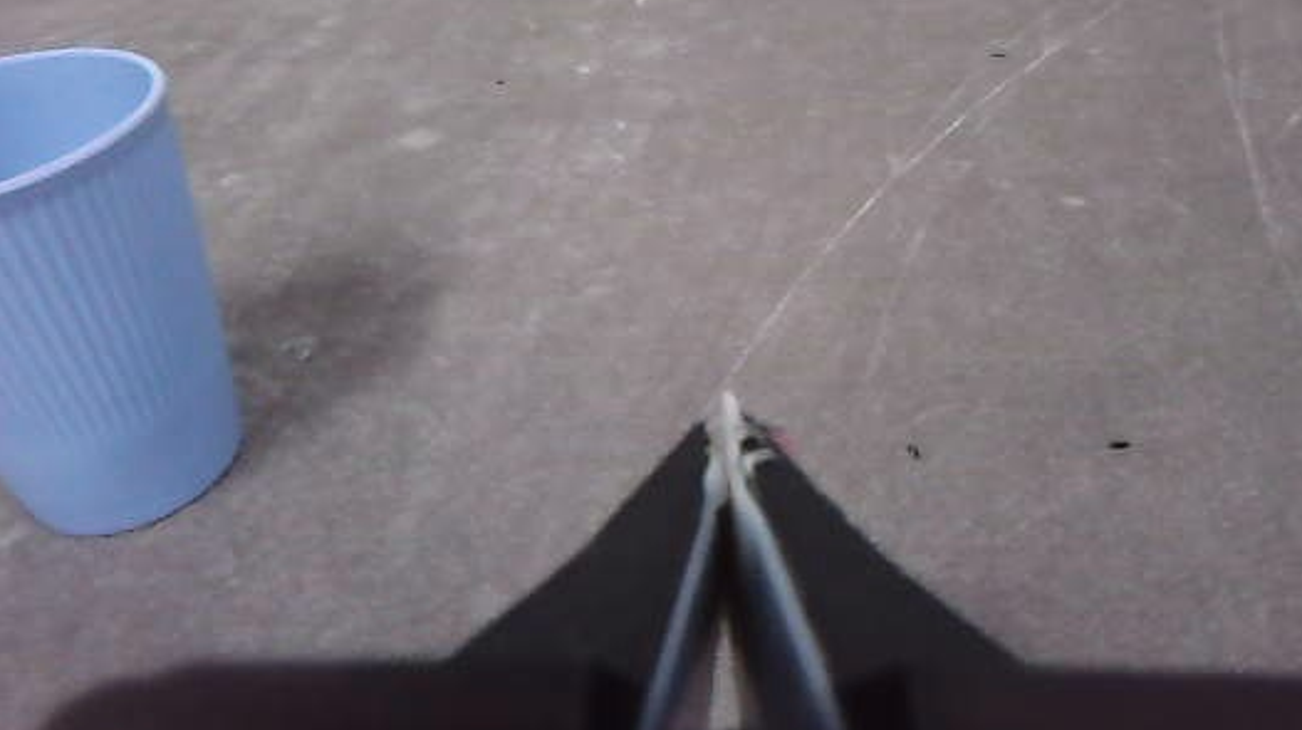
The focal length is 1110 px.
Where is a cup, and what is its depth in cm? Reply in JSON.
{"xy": [73, 355], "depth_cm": 26.0}
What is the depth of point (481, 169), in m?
0.44
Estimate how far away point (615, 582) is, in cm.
9.0
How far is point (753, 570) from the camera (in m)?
0.10
